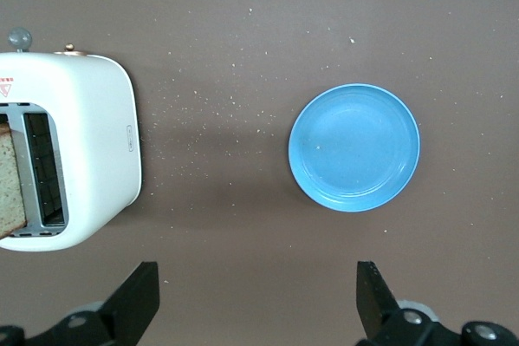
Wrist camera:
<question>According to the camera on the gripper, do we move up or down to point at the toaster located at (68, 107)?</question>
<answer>Up</answer>
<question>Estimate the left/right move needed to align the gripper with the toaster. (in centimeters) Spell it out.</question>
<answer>Twenty-one centimetres to the left</answer>
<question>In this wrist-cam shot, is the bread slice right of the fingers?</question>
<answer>No</answer>
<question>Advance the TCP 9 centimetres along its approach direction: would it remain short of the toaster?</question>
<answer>Yes</answer>
